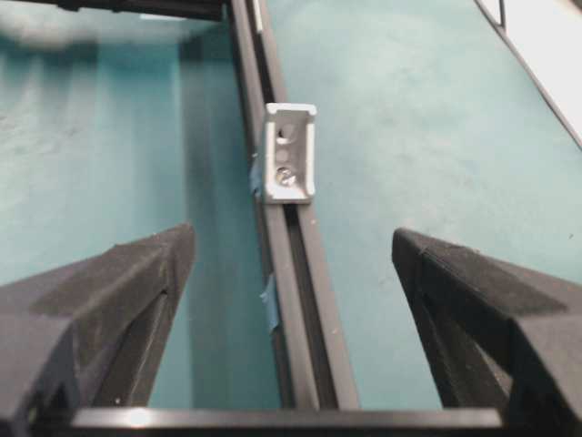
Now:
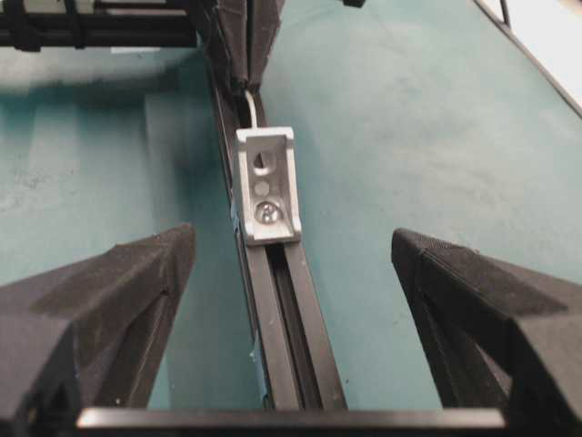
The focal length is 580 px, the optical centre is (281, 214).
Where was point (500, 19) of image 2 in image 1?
[497, 21]
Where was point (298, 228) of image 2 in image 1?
[311, 193]
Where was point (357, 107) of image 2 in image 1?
[363, 92]
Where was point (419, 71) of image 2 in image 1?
[421, 64]
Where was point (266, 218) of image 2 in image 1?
[284, 182]
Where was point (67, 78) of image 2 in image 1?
[100, 38]
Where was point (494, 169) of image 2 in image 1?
[478, 159]
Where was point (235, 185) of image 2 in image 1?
[260, 151]
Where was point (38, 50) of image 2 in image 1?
[77, 10]
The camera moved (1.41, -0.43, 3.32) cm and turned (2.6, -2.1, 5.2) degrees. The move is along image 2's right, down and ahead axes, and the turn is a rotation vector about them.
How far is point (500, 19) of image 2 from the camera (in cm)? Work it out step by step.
In image 1: (497, 21)
Lens distortion: small
With the camera's turn undone = (497, 21) rotated by (-2.6, 2.1, -5.2) degrees = (501, 28)
Disparity in y = 28 - 19 = 9 px, too small to triangulate
Depth by eye ≈ 40.2 cm
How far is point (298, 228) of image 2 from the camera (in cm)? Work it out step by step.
In image 1: (311, 193)
Lens distortion: small
With the camera's turn undone = (311, 193) rotated by (-2.6, 2.1, -5.2) degrees = (331, 216)
Disparity in x = 331 - 298 = 33 px
Pixels from centre = 331 - 281 = 50 px
Depth = (focal length * move right - pixels from centre * move ahead) / disparity = (580 * 1.41 - 50 * 3.32) / 33 = (817.8 - 166) / 33 = 651.8 / 33 = 19.8 cm
